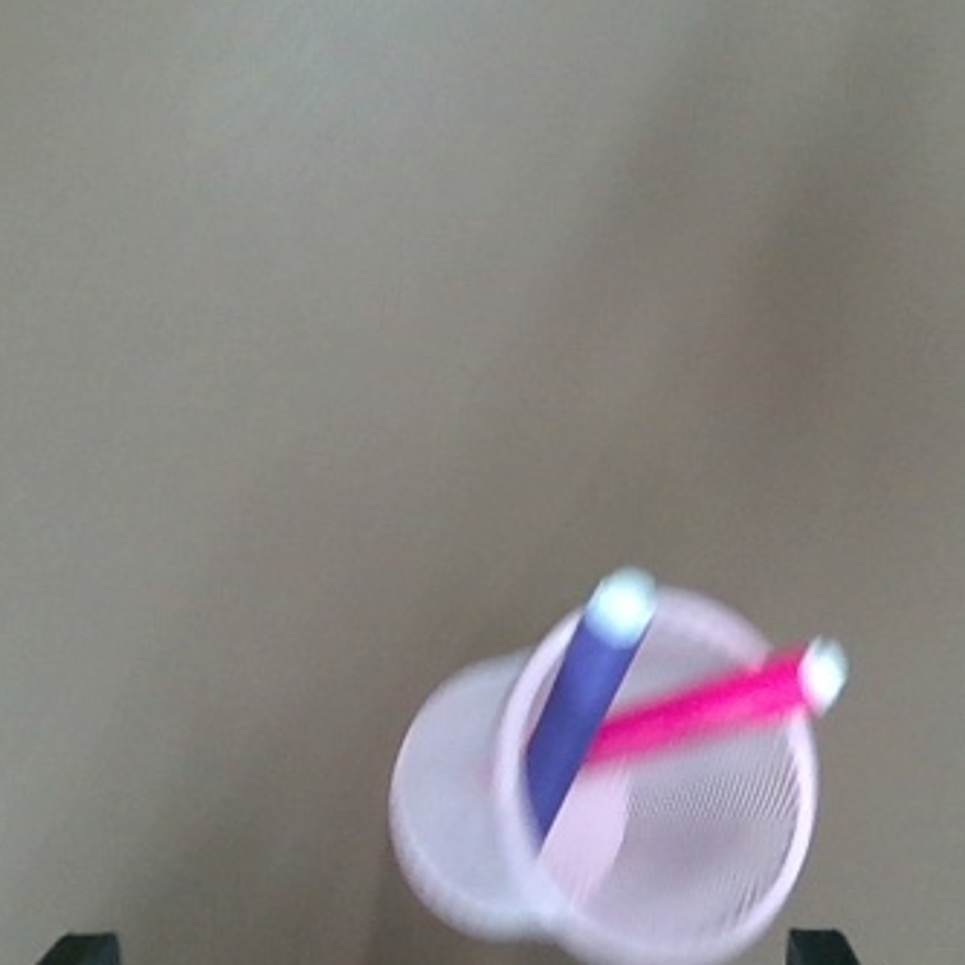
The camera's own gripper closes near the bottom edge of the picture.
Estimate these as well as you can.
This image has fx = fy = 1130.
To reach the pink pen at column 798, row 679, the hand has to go right.
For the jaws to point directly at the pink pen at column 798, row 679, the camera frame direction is up.
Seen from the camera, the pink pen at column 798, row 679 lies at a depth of 28 centimetres.
